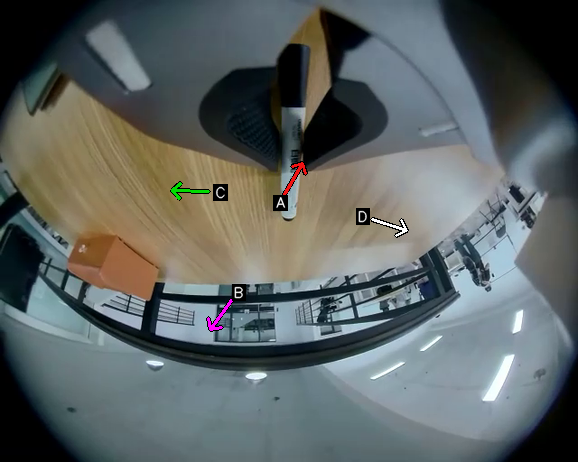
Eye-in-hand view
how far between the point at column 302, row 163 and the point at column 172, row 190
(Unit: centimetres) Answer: 13.3
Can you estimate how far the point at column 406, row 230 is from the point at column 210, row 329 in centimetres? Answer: 784.2
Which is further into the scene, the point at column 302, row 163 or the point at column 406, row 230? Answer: point at column 406, row 230
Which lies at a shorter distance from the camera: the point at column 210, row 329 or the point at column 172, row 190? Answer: point at column 172, row 190
